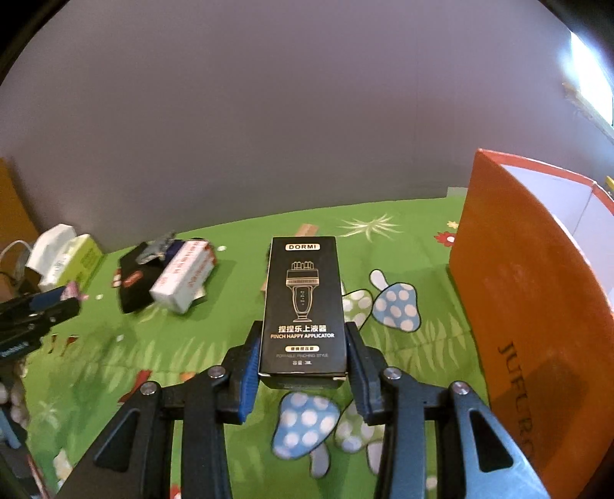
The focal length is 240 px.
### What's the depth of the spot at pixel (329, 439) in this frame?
roughly 4.6 in

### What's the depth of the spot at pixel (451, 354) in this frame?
roughly 5.5 in

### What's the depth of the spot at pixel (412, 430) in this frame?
roughly 1.8 in

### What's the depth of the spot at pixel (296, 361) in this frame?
roughly 3.6 in

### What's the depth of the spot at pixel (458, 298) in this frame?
roughly 6.8 in

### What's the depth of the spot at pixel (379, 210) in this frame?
roughly 10.8 in

